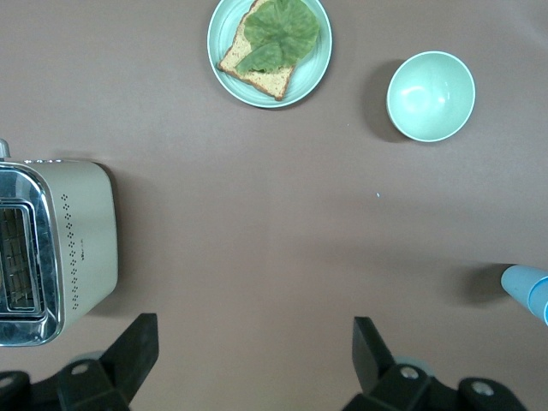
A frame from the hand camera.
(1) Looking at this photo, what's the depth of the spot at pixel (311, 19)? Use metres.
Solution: 0.515
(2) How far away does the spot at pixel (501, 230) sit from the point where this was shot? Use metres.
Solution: 0.591
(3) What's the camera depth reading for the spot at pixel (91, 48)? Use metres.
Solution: 0.551
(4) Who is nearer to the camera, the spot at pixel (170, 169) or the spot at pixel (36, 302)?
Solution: spot at pixel (36, 302)
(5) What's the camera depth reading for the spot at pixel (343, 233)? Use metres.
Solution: 0.597
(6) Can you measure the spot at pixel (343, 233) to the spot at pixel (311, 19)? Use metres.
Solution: 0.356
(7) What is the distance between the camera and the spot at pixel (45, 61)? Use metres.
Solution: 0.555
